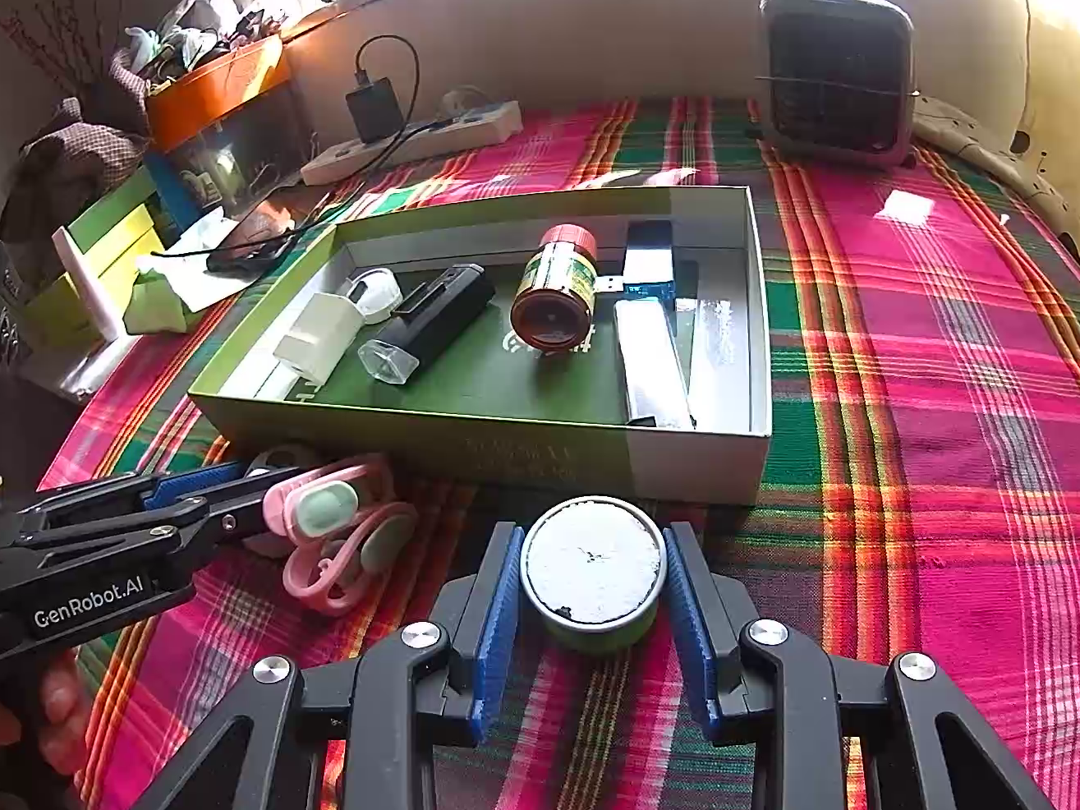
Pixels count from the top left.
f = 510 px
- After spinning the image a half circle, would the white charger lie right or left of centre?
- Right
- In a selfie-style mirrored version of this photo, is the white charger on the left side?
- No
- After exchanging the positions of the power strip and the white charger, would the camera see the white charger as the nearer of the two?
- No
